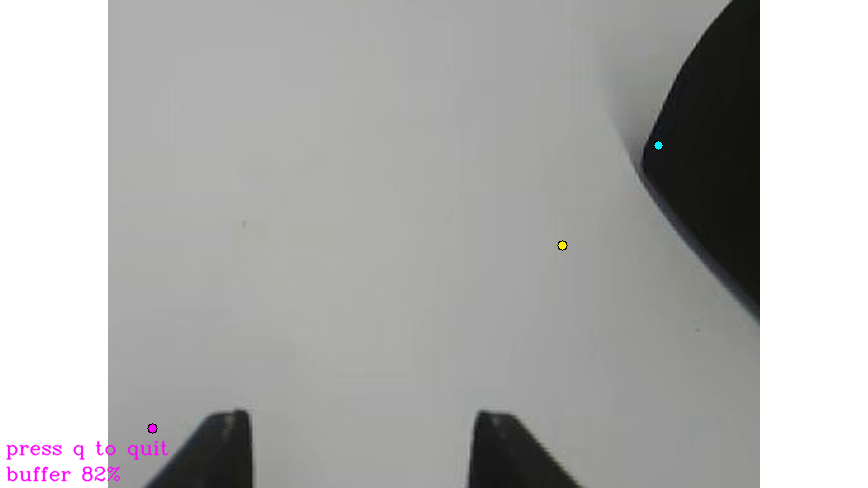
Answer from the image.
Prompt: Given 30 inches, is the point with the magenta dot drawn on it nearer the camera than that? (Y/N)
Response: Y.

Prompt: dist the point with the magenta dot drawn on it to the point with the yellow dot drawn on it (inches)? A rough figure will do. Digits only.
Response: 9

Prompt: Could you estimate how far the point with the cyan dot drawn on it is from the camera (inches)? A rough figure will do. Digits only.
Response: 19

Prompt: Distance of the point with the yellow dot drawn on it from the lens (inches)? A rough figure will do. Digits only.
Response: 18

